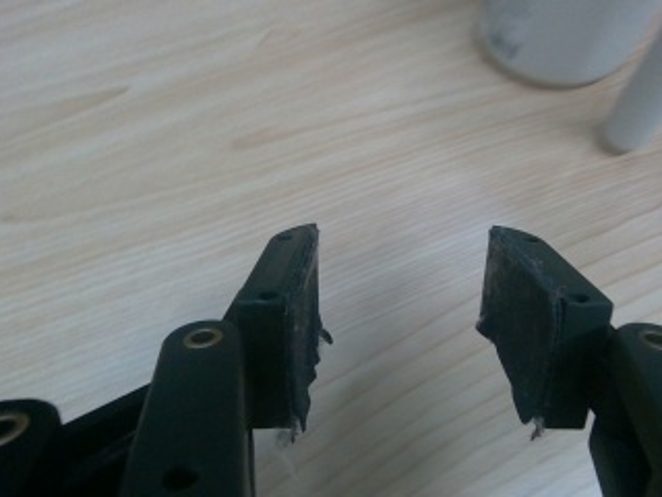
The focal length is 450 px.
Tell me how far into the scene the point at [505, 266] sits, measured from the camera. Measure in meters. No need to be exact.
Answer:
Approx. 0.09 meters
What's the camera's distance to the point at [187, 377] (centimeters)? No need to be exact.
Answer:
Approx. 6 centimeters
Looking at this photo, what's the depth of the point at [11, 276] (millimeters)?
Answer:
Approx. 167 millimeters
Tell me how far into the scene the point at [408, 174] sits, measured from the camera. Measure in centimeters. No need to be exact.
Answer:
Approx. 18 centimeters
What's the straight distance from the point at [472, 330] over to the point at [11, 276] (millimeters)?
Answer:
Approx. 163 millimeters
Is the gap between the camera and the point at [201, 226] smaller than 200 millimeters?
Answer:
Yes
